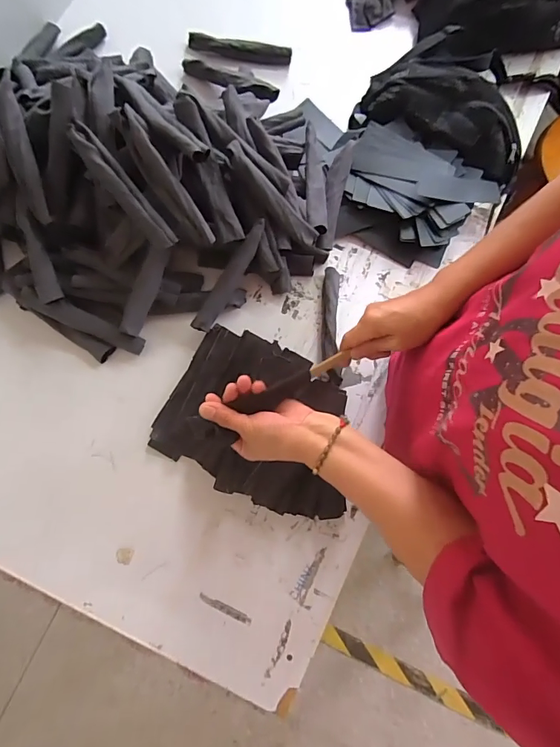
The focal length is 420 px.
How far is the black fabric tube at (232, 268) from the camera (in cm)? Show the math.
Opposite edges: (264, 221), (198, 330)
True span ≈ 19.3 cm
Span in the image = √((264 − 198)² + (330 − 221)²) = 127 px
Depth = focal length × true span / span in the image = 420 × 19.3 / 127 = 63.8 cm
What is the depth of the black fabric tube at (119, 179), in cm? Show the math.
Opposite edges: (69, 128), (170, 247)
True span ≈ 20.5 cm
Span in the image = √((170 − 69)² + (247 − 128)²) = 156 px
Depth = focal length × true span / span in the image = 420 × 20.5 / 156 = 55.2 cm
